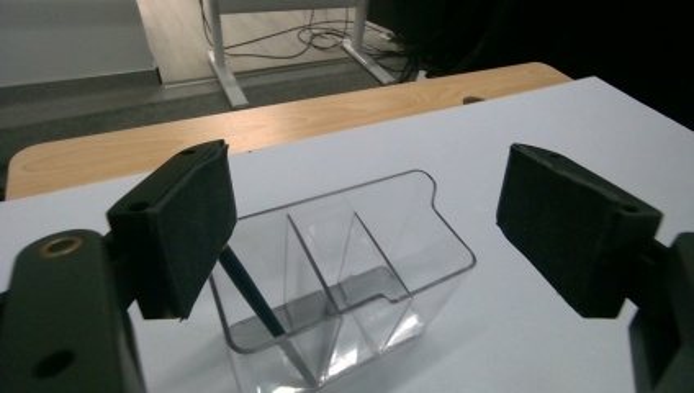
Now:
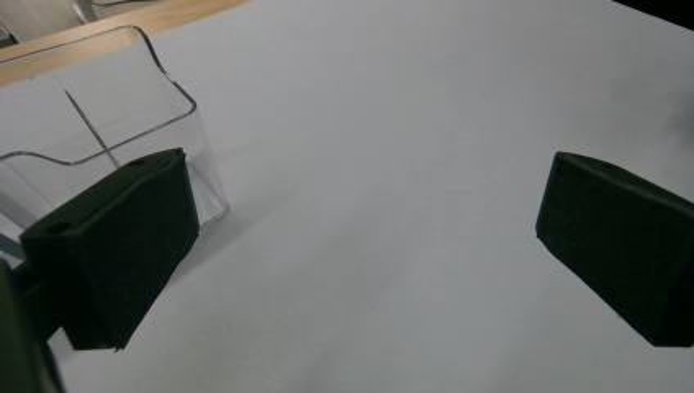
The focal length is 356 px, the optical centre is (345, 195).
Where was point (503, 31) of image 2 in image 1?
[665, 191]
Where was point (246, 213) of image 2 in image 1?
[440, 338]
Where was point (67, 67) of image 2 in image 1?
[368, 197]
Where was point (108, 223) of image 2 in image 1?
on the gripper
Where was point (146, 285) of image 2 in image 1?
on the gripper
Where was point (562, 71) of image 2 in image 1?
out of view
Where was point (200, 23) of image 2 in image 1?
[382, 126]
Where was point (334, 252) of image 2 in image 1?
out of view
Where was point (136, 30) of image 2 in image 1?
[429, 177]
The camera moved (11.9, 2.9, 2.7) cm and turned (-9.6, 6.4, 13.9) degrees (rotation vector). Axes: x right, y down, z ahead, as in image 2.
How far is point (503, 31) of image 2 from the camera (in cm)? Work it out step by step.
In image 1: (665, 191)
Lens distortion: small
Without the rotation = (665, 191) rotated by (9.6, -6.4, -13.9) degrees = (592, 66)
Shift in x = 592 - 503 = 89 px
Pixels from centre = 592 - 345 = 247 px
Depth = (focal length * move right - pixels from centre * move ahead) / shift = (356 * 11.9 - 247 * 2.7) / 89 = (4236.4 - 666.9) / 89 = 3569.5 / 89 = 40.1 cm
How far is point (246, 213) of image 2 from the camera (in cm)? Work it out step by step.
In image 1: (440, 338)
Lens distortion: small
Without the rotation = (440, 338) rotated by (9.6, -6.4, -13.9) degrees = (418, 250)
Shift in x = 418 - 246 = 172 px
Pixels from centre = 418 - 345 = 73 px
Depth = (focal length * move right - pixels from centre * move ahead) / shift = (356 * 11.9 - 73 * 2.7) / 172 = (4236.4 - 197.1) / 172 = 4039.3 / 172 = 23.5 cm
